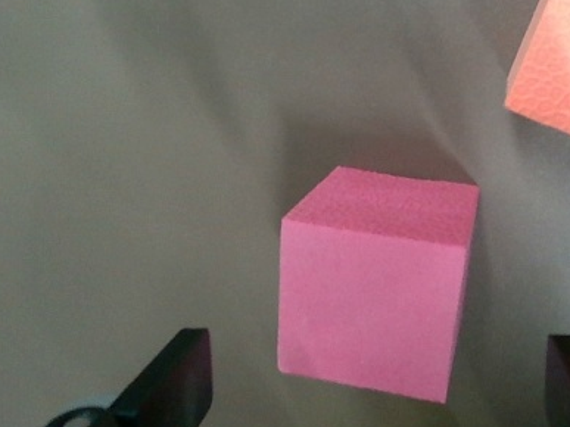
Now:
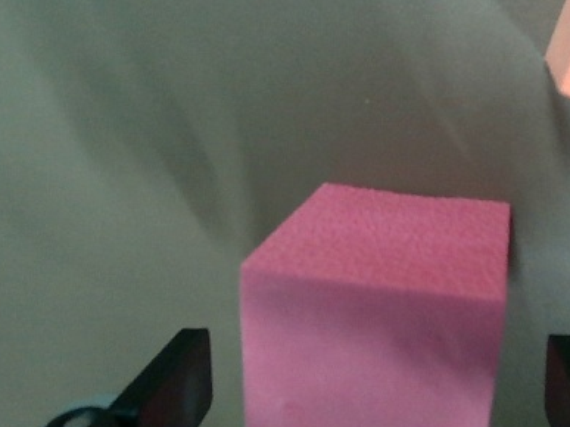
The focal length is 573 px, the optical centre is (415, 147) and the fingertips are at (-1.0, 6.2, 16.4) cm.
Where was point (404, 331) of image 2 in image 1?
[396, 269]
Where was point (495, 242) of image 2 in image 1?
[465, 212]
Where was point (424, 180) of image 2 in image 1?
[415, 166]
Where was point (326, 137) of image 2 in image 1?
[342, 131]
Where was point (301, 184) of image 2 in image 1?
[320, 166]
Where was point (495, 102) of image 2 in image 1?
[470, 111]
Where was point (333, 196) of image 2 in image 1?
[346, 176]
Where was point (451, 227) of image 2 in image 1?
[433, 200]
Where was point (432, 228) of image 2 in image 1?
[419, 201]
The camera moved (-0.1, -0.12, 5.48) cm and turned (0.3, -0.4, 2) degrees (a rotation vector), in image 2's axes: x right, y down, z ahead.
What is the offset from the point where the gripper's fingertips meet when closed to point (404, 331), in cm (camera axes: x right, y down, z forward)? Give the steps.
Match in image 1: (396, 269)
Lens distortion: small
Corrected for the turn = (396, 269) rotated by (-0.3, 0.4, -2) degrees = (404, 273)
Shift in y = 273 - 331 = -58 px
Pixels from centre = 273 - 147 = 126 px
Depth = (focal length * move down - pixels from centre * move ahead) / shift = (573 * (-0.12) - 126 * 5.48) / (-58) = (-68.76 - 690.48) / (-58) = -759.24 / (-58) = 13.1 cm
Right of the camera = (x - centre x) * depth / focal length = (404 - 415) * 13.1 / 573 = -0.3 cm
Down from the camera = (y - centre y) * depth / focal length = (331 - 147) * 13.1 / 573 = 4.2 cm
From the fingertips = (right, down, depth) - fingertips = (-0.3, 4.2, 13.1) - (-1.0, 6.2, 16.4) = (0.7, -2.0, -3.3) cm
Between the fingers? no
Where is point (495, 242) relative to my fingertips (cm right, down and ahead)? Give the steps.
Match in image 1: (465, 212)
Lens distortion: small
Corrected for the turn = (465, 212) rotated by (-0.3, 0.4, -2) degrees = (471, 213)
Shift in y = 213 - 242 = -29 px
Pixels from centre = 213 - 147 = 66 px
Depth = (focal length * move down - pixels from centre * move ahead) / shift = (573 * (-0.12) - 66 * 5.48) / (-29) = (-68.76 - 361.68) / (-29) = -430.44 / (-29) = 14.8 cm
Right of the camera = (x - centre x) * depth / focal length = (495 - 415) * 14.8 / 573 = 2.1 cm
Down from the camera = (y - centre y) * depth / focal length = (242 - 147) * 14.8 / 573 = 2.5 cm
From the fingertips = (right, down, depth) - fingertips = (2.1, 2.5, 14.8) - (-1.0, 6.2, 16.4) = (3.1, -3.7, -1.6) cm
Between the fingers? no
